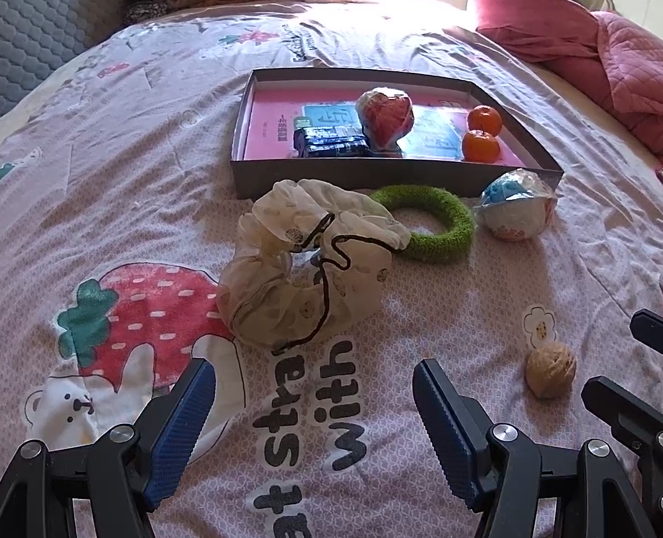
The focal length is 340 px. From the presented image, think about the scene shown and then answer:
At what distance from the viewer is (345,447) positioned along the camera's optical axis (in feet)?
0.469

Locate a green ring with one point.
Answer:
[434, 232]

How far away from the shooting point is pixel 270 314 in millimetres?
160

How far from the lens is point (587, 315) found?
7.80 inches

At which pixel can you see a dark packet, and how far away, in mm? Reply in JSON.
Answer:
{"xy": [331, 140], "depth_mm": 255}

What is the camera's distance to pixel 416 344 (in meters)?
0.183

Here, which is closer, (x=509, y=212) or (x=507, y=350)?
(x=507, y=350)

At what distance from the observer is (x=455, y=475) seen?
72 mm

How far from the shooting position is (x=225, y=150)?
0.287 meters

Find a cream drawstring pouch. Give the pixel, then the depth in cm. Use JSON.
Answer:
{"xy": [306, 265], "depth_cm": 16.7}

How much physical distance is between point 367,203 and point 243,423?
0.134 meters

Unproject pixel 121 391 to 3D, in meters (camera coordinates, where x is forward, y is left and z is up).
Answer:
(0.147, 0.109, -0.064)

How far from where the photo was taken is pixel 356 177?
0.247m

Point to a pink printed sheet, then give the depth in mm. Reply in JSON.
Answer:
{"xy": [44, 204], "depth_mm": 225}

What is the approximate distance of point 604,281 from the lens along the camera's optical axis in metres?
0.217

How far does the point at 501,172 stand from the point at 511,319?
13.3 centimetres

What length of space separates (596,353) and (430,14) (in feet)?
3.621

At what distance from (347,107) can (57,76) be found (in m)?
0.654

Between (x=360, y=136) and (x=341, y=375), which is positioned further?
(x=360, y=136)

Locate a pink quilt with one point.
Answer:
(657, 82)

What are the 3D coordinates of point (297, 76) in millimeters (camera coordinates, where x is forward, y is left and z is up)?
(377, 40, 239)

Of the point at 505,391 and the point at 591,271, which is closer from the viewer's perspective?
the point at 505,391

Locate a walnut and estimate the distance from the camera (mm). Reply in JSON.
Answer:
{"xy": [550, 369], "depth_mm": 155}
